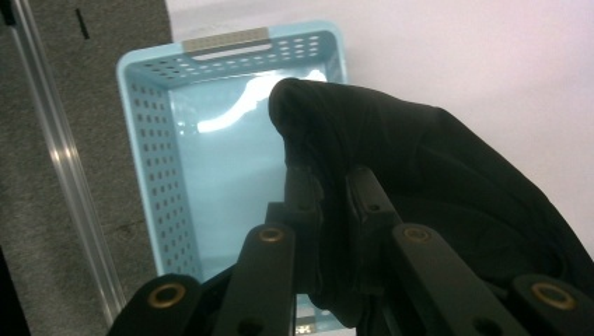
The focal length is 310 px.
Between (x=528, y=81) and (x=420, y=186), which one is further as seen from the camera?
(x=528, y=81)

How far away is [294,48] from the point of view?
0.306 m

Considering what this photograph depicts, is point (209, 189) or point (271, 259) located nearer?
point (271, 259)

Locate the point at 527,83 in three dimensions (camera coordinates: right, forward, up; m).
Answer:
(0.276, 0.362, 0.102)

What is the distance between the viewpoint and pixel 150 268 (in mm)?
1070

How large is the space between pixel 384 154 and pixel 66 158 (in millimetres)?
1180

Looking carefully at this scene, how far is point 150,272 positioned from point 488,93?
1.129m

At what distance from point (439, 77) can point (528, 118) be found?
0.401ft

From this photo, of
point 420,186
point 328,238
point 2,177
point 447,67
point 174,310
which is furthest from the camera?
point 2,177

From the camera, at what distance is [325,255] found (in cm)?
10.3

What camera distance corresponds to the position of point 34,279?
106.1cm

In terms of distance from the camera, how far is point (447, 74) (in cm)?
36.0

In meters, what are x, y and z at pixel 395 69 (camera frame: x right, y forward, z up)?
(0.117, 0.359, 0.117)

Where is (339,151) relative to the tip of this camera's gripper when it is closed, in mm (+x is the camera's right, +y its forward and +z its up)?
(6, 0, 14)

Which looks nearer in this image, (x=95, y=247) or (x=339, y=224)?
(x=339, y=224)

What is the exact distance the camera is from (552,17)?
0.353m

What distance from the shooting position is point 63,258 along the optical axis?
3.447 ft

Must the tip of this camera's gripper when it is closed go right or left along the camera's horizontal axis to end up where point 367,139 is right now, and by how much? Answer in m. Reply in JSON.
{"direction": "right", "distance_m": 0.023}

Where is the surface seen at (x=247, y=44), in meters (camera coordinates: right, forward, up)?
(-0.046, 0.278, 0.114)

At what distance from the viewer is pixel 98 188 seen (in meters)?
1.036

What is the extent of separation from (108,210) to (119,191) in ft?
0.269

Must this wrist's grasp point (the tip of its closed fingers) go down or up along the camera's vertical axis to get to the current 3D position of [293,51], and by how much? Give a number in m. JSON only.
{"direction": "up", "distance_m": 0.128}

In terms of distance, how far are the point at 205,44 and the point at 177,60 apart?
3.8 centimetres

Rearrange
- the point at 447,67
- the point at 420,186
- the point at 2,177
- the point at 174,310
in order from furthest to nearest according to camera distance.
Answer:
1. the point at 2,177
2. the point at 447,67
3. the point at 420,186
4. the point at 174,310

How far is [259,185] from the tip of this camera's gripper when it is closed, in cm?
26.2

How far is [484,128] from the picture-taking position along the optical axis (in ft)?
1.208
